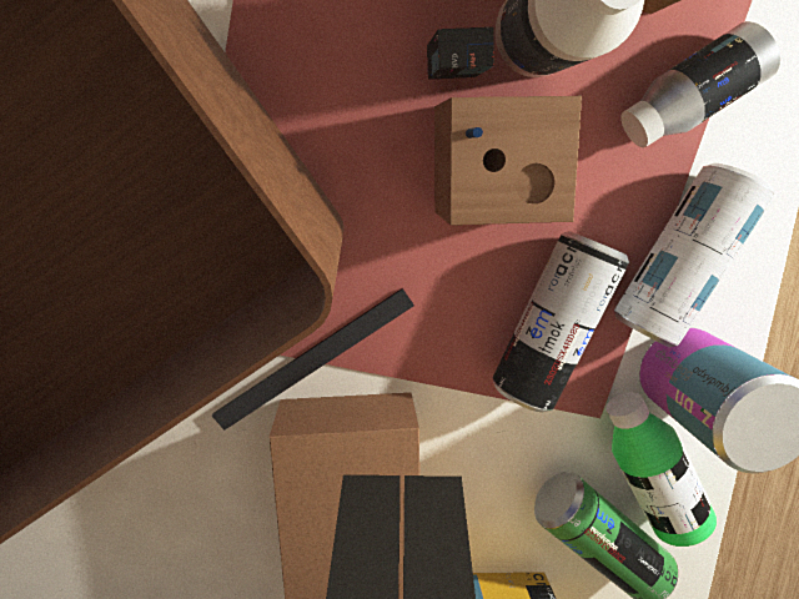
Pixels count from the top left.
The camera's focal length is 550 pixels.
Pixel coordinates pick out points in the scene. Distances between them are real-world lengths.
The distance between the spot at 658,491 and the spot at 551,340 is 16.5 centimeters.
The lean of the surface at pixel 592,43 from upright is 35°.
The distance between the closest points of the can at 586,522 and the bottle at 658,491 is 0.5 centimeters.
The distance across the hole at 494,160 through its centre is 1.5 centimeters.
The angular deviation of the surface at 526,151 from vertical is 90°.
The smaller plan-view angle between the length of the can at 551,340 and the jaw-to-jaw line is 68°.
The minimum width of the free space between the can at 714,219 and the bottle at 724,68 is 3.0 centimeters.
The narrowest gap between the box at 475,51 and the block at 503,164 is 1.8 centimeters.
